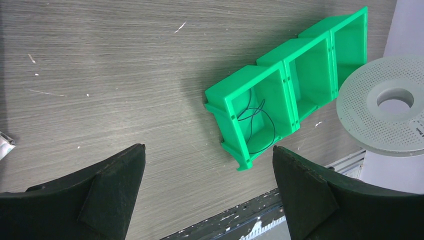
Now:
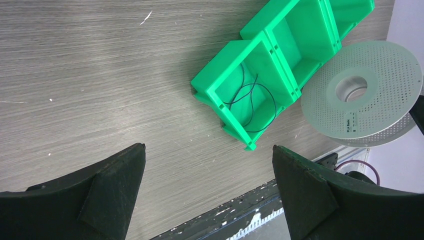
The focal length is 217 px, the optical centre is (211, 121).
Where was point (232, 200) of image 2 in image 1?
[237, 206]
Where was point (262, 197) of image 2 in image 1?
[264, 205]
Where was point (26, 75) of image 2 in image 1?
[69, 70]
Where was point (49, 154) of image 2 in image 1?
[78, 147]
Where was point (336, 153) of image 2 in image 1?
[333, 167]
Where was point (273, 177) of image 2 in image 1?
[275, 186]
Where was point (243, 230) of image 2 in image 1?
[244, 237]
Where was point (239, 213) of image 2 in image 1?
[242, 220]
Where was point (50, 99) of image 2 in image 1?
[87, 94]
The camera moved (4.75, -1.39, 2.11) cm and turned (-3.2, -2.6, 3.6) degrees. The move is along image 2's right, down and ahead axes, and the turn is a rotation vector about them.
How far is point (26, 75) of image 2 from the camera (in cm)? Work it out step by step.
Match in image 1: (69, 70)
Lens distortion: small
Without the rotation = (69, 70) rotated by (3.2, 2.6, -3.6) degrees = (78, 67)
Disparity in x = 78 - 26 = 52 px
Pixels from centre = 78 - 211 = -133 px
Depth = (focal length * move right - pixels from centre * move ahead) / disparity = (217 * 4.75 - (-133) * 2.11) / 52 = (1030.75 - (-280.63)) / 52 = 1311.38 / 52 = 25.2 cm
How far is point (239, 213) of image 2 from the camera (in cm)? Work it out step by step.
Match in image 1: (242, 220)
Lens distortion: small
Without the rotation = (242, 220) rotated by (3.2, 2.6, -3.6) degrees = (257, 204)
Disparity in x = 257 - 239 = 18 px
Pixels from centre = 257 - 211 = 46 px
Depth = (focal length * move right - pixels from centre * move ahead) / disparity = (217 * 4.75 - 46 * 2.11) / 18 = (1030.75 - 97.06) / 18 = 933.69 / 18 = 51.9 cm
